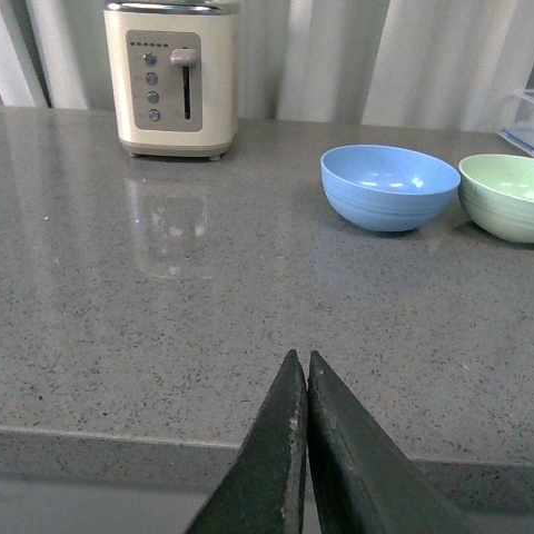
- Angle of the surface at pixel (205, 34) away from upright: 2 deg
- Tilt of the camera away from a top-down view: 58 deg
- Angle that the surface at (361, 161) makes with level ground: 64 deg
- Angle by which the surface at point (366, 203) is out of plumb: 15 deg
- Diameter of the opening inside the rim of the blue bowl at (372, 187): 0.13 meters
